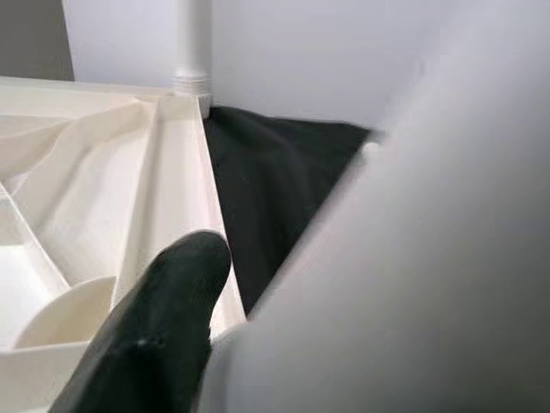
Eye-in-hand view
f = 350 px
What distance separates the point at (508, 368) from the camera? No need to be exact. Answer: roughly 7 cm
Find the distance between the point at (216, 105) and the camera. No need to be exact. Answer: roughly 52 cm
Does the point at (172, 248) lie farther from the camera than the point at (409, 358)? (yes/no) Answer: yes
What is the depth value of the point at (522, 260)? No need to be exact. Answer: roughly 7 cm
